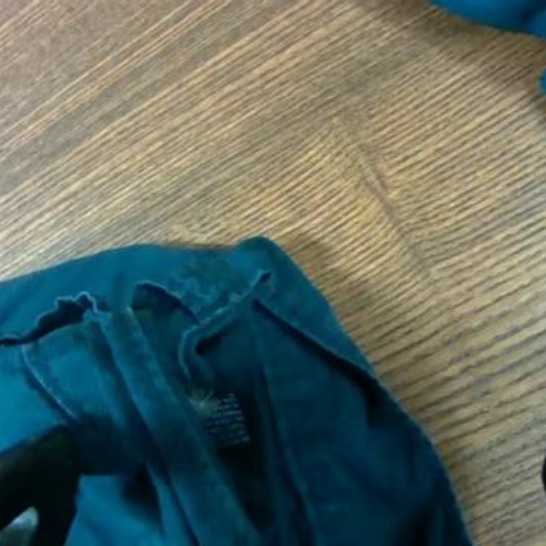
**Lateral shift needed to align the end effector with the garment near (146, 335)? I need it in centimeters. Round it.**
Left: 4 centimeters

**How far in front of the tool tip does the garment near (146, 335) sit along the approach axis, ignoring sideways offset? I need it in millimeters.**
14 millimeters

